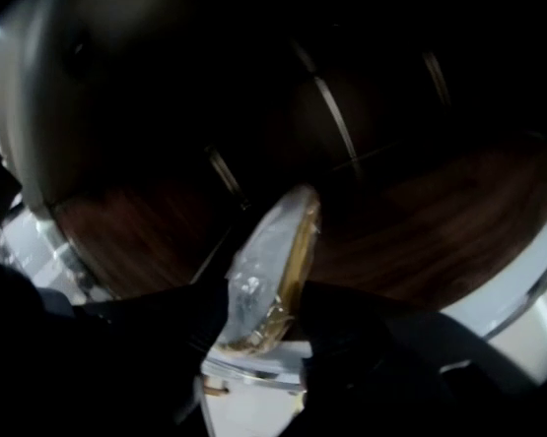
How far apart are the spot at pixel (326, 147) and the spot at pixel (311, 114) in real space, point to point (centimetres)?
10.9
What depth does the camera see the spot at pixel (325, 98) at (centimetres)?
34.1
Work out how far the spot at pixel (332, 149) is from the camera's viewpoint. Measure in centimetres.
41.5
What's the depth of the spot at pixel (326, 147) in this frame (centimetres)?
41.4
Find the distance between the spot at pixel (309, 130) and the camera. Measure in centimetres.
39.6
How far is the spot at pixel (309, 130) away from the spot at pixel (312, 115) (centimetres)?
4.5
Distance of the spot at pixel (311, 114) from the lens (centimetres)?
37.2
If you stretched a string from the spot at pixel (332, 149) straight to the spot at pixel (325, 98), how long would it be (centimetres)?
15.3
